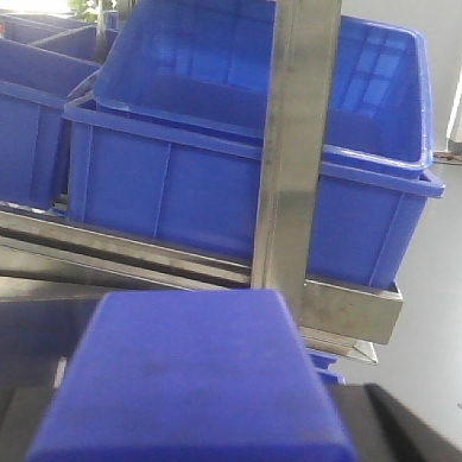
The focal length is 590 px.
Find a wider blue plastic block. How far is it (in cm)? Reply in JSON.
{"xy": [191, 448], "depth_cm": 7.3}
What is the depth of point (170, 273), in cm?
75.7
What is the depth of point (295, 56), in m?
0.60
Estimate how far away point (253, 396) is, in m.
0.08
